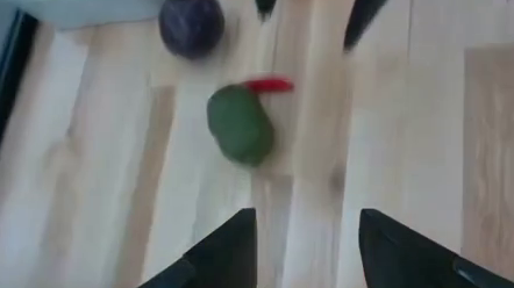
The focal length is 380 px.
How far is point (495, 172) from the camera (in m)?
0.276
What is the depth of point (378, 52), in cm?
32.7
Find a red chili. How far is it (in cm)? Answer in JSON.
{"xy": [271, 84], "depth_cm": 34.4}
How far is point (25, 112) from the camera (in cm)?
44.2
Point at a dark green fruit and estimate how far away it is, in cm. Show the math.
Position in the image: (240, 123)
Endpoints: (221, 88), (259, 164)
Size in the image = sqrt((259 - 221)^2 + (164 - 88)^2) = 85 px
Real size ≈ 7.1 cm
Distance from the camera = focal length * real size / size in the image = 380 * 7.1 / 85 = 31.7 cm
